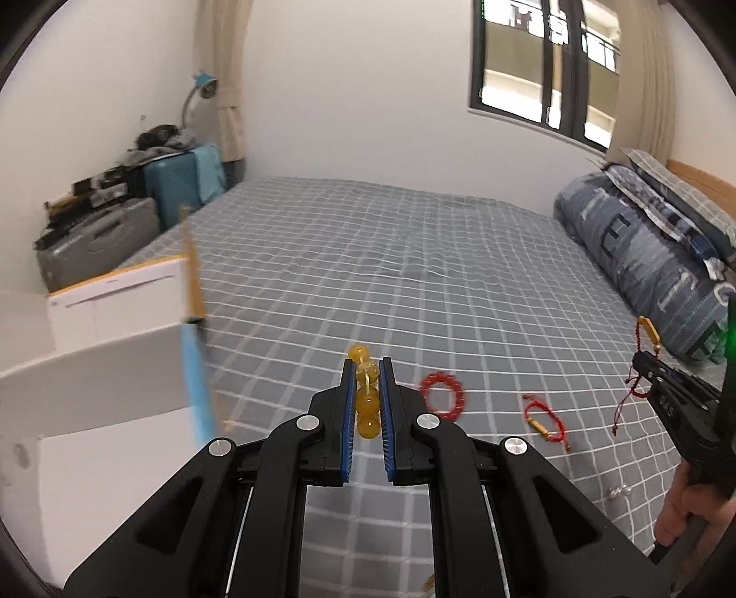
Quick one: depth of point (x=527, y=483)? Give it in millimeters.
Looks like 47mm.
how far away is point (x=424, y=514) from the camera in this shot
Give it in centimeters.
It's about 20.8cm away.
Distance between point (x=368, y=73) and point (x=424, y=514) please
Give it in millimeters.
Roughly 1283mm in a straight line.
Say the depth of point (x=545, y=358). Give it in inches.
I'd estimate 15.8in.
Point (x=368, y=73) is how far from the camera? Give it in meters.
Roughly 0.852m from the viewpoint.
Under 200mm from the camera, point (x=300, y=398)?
No.
